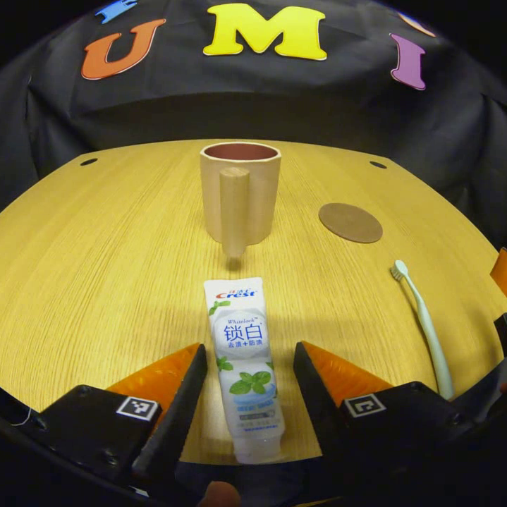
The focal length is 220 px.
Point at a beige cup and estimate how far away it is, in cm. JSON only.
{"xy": [251, 151], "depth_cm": 21.8}
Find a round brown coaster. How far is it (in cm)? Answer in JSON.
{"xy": [345, 218], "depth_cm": 27.9}
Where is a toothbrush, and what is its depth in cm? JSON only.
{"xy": [398, 271], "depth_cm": 20.0}
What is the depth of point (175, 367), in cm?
10.8
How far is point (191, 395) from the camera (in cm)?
9.7
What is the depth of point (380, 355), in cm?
14.6
